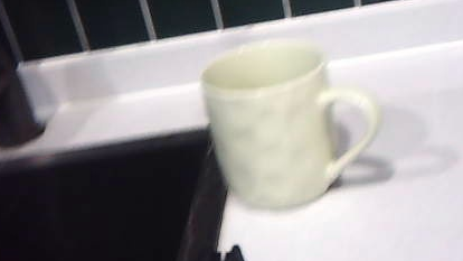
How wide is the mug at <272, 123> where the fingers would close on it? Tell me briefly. Probably around 119mm.
